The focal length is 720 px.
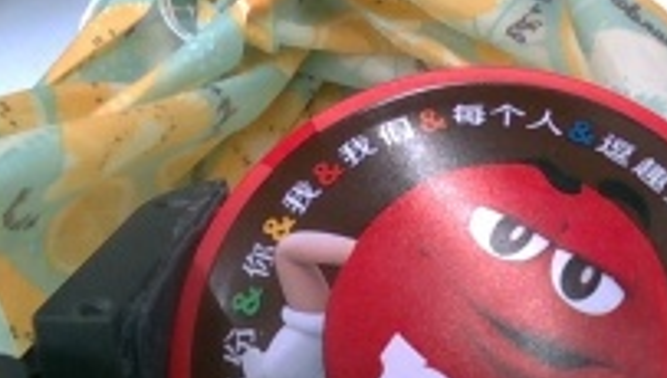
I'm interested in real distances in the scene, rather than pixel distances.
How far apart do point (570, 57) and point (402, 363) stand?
12.7 cm

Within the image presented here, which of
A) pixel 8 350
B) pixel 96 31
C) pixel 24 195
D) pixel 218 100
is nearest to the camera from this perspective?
pixel 8 350

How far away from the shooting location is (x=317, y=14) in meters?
0.227

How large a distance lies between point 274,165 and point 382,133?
0.013 metres

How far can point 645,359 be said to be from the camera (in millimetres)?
68

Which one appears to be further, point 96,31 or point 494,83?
point 96,31

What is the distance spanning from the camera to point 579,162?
0.076 m

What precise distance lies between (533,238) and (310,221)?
2.4 centimetres

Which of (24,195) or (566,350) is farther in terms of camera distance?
(24,195)

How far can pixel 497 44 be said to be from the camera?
18.9 centimetres

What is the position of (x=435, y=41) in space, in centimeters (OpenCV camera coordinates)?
(3.0, -4.3, 20.8)

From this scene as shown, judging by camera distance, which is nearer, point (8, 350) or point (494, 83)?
point (494, 83)

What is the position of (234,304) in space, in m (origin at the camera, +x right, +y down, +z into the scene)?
(-0.010, 0.012, 0.077)

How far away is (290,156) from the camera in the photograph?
0.267 ft

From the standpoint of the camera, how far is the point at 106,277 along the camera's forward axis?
0.077 metres

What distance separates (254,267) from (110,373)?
17 mm

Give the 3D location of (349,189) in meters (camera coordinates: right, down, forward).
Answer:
(0.002, 0.000, 0.079)

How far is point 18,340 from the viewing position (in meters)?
0.179

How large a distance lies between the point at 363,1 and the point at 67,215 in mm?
105

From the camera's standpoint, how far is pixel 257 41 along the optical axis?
215 mm

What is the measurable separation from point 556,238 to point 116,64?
0.177 meters

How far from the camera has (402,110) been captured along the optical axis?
80 mm

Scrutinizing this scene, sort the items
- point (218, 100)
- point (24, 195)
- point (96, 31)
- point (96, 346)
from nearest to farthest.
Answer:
1. point (96, 346)
2. point (24, 195)
3. point (218, 100)
4. point (96, 31)
